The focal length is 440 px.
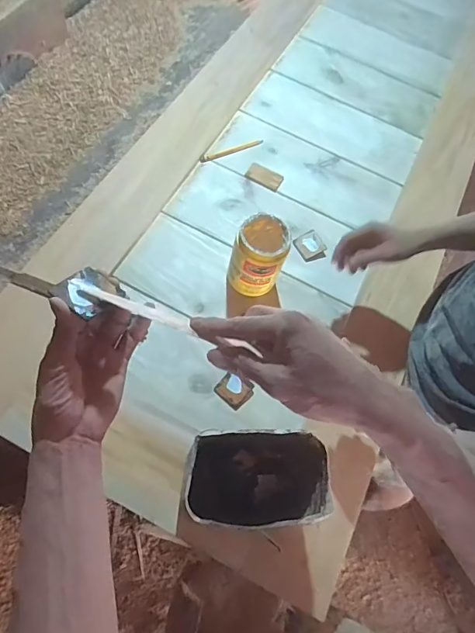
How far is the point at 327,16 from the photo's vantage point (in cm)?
122.4

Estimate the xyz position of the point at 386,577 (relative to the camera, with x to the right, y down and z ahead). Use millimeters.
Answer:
(448, 783, 1306)

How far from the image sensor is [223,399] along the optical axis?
29.05 inches

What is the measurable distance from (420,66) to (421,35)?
0.150 m

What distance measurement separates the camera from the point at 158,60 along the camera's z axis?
1.107 metres

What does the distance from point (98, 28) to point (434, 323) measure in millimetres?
1105

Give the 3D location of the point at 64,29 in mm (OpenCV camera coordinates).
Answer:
(-429, -711, 1077)

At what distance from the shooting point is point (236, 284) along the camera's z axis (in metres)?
0.810

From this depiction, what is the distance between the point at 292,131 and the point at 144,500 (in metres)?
0.852

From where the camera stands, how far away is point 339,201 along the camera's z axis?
0.957m

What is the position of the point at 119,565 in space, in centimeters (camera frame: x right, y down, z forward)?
(-34.1, 71.9, 125.6)

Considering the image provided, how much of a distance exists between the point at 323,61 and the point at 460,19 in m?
0.481

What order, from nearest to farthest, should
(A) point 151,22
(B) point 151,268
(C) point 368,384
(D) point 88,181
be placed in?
1. (C) point 368,384
2. (B) point 151,268
3. (D) point 88,181
4. (A) point 151,22

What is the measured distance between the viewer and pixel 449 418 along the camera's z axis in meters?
0.637

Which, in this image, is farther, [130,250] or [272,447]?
[130,250]

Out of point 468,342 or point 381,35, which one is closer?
point 468,342

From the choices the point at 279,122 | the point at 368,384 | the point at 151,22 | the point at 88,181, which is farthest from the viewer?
the point at 151,22

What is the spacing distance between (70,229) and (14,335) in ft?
0.784

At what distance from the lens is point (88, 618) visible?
0.352 m

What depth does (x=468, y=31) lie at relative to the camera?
1.239 metres

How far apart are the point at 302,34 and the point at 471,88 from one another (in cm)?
46.1

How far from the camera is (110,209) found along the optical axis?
2.824 feet

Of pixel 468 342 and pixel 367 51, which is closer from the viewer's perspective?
pixel 468 342
